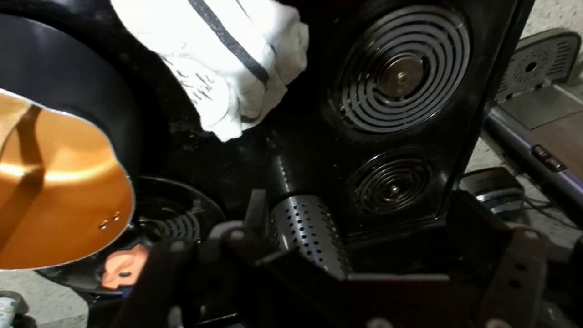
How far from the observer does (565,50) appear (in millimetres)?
551

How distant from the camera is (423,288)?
9.2cm

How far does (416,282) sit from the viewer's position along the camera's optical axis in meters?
0.10

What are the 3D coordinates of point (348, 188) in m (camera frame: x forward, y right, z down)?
(0.606, 0.098, 0.043)

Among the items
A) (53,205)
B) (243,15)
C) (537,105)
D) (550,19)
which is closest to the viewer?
(243,15)

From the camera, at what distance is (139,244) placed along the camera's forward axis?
1.152 feet

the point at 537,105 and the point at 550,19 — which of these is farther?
the point at 537,105

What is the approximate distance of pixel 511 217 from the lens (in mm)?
713

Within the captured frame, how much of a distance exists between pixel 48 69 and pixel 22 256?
0.713 ft

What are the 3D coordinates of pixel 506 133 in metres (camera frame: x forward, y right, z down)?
(0.564, 0.357, -0.053)

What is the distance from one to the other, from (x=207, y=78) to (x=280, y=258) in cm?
28.6

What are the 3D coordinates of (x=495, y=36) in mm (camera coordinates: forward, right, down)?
(461, 277, -177)

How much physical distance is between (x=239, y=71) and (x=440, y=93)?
31.7cm

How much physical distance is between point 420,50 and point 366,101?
0.308 feet

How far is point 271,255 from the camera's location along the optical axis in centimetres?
9.8

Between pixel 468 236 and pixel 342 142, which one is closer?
pixel 468 236

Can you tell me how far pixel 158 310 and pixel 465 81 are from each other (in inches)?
20.96

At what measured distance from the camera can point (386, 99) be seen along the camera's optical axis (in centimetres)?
47.9

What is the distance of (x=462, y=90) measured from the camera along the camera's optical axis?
51.0cm

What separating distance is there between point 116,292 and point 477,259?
0.69 meters

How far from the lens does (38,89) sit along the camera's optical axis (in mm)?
245

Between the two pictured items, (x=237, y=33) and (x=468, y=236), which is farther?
(x=237, y=33)

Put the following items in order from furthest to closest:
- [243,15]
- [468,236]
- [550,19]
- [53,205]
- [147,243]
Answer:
[550,19] > [53,205] > [147,243] > [243,15] > [468,236]
